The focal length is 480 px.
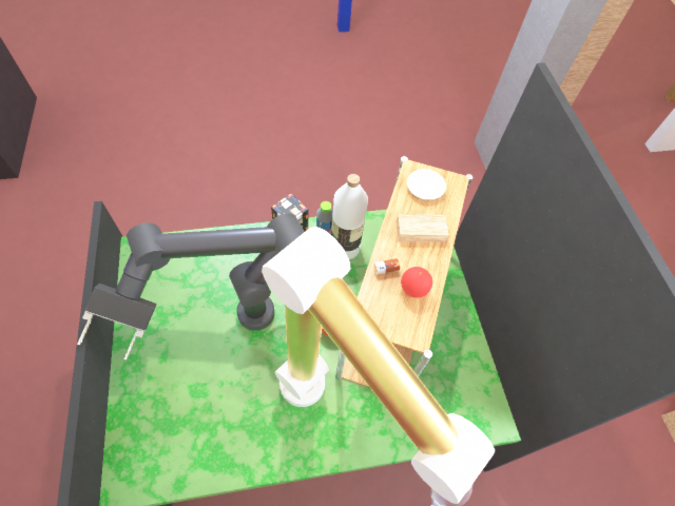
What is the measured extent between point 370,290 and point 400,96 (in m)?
2.051

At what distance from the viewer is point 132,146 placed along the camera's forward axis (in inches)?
96.57

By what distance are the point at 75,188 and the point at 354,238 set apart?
166.0cm

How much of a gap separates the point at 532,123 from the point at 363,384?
76.7 cm

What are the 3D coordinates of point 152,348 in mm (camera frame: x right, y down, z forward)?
(-477, 246, 1228)

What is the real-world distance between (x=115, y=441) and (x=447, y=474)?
81.2cm

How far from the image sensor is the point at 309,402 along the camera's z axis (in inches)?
45.09

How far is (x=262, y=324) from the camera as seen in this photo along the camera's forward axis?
124.3cm

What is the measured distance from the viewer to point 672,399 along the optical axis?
1901 millimetres

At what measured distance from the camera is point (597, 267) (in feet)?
3.238

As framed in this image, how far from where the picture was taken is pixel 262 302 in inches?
45.54

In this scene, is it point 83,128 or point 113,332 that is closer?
point 113,332

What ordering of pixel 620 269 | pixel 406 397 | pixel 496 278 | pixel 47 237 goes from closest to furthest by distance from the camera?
pixel 406 397 < pixel 620 269 < pixel 496 278 < pixel 47 237

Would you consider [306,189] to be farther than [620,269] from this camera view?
Yes

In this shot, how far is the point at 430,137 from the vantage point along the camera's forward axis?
8.522ft

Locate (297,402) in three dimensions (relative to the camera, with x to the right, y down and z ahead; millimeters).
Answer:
(-95, 358, 1142)

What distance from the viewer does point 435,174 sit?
3.746ft
